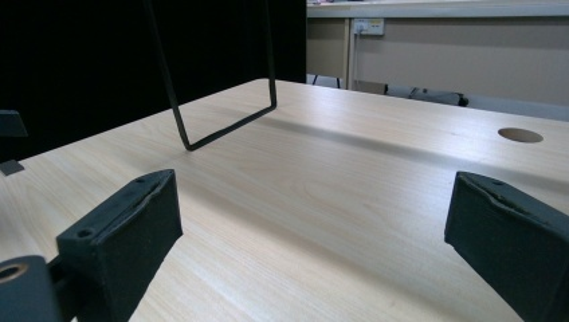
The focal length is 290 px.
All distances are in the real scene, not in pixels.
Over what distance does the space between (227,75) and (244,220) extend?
155.6cm

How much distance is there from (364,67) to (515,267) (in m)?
1.84

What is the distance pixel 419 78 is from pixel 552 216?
5.705 feet

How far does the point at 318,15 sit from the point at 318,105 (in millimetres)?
1446

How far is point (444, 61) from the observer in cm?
148.1

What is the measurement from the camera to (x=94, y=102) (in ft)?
3.97

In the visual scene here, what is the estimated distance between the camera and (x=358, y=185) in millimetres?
317

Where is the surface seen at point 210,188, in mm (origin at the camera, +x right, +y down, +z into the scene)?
(-83, 31, 327)

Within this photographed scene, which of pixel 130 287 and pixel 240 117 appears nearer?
pixel 130 287

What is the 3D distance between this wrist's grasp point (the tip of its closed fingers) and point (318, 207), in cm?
18.3

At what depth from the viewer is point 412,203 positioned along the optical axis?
11.32 inches

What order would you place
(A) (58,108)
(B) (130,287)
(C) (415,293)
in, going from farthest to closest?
(A) (58,108) → (C) (415,293) → (B) (130,287)

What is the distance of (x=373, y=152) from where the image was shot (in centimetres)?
38.1

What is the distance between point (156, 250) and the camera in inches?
3.06

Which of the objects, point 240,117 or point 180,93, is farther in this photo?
point 180,93

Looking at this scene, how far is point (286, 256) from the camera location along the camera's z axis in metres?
0.24

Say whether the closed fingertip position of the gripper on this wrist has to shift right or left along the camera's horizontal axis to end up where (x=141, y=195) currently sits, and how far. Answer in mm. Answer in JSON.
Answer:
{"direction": "left", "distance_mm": 45}

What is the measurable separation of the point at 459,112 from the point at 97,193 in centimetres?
54.3

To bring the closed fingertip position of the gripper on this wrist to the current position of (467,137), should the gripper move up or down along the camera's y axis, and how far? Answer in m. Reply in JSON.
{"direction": "up", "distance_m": 0.039}

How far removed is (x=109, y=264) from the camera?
0.06m

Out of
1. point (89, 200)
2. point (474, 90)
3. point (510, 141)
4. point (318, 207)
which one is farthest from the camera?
point (474, 90)

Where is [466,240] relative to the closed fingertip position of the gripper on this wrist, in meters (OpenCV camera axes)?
(0.044, 0.017, -0.029)

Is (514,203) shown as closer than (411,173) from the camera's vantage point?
Yes

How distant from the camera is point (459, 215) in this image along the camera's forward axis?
8.5cm

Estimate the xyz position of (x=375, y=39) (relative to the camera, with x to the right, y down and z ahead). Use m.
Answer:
(0.514, -0.684, 1.640)

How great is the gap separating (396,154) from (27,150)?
4.270 ft

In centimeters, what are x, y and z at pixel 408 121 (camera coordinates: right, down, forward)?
(19.7, -6.2, 46.0)
